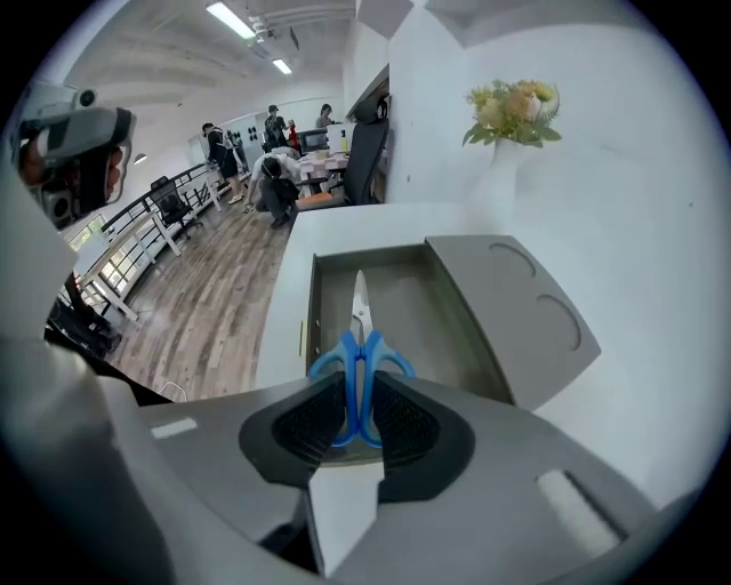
Determine the distance from the point at <493, 296> to the grey box seen at <407, 314>. Answer in centimeters. Answer in JSON. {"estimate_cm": 10.8}
So how far is the tabletop seen at <331, 229> from the point at <250, 330>, in centimeters? Answer in JSON. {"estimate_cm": 109.0}
